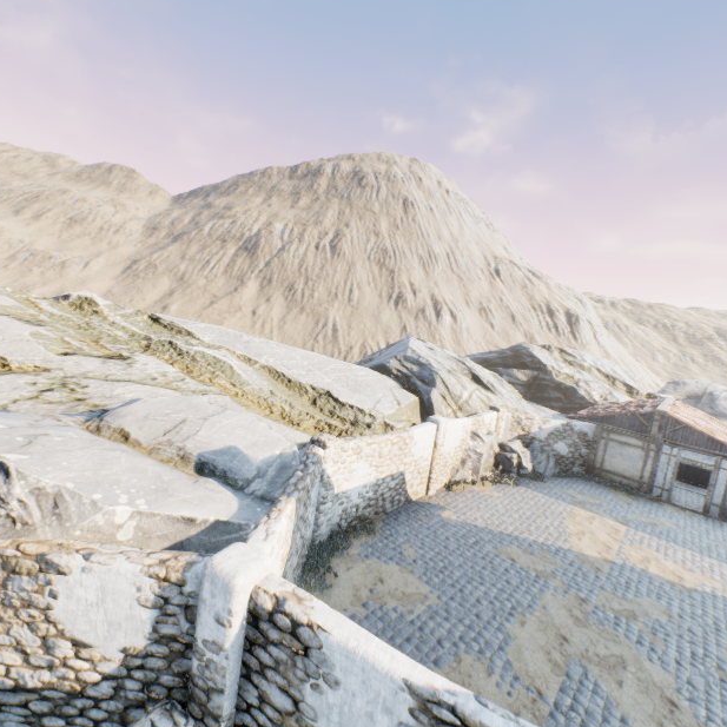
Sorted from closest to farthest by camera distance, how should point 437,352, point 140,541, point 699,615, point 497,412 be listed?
point 140,541
point 699,615
point 497,412
point 437,352

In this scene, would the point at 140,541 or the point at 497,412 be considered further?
the point at 497,412

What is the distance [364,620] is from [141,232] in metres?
80.0

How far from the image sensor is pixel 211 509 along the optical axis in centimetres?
717

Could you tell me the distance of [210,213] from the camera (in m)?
73.8

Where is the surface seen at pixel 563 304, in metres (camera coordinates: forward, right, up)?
(65.99, 34.98, 10.36)

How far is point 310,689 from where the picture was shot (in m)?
4.57

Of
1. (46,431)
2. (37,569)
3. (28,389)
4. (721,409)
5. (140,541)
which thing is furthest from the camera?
(721,409)

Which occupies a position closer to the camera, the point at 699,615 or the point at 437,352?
the point at 699,615

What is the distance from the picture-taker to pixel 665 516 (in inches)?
681

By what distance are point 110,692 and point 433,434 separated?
12.0m

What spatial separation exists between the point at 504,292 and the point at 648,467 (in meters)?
49.7

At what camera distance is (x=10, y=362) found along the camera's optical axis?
10061 millimetres

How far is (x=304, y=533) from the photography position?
9.40 m

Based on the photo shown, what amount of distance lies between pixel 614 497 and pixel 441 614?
14.2m

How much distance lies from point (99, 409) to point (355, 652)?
9.12 meters

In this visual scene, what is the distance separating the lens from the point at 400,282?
5821 cm

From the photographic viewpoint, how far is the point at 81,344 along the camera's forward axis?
11.9m

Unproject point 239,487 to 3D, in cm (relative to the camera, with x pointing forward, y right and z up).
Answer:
(857, -281, -280)

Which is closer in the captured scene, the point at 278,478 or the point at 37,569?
the point at 37,569

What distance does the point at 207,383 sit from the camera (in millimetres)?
13130

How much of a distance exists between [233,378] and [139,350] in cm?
344

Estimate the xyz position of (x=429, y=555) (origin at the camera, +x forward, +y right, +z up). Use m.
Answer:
(11.55, 2.01, -5.83)
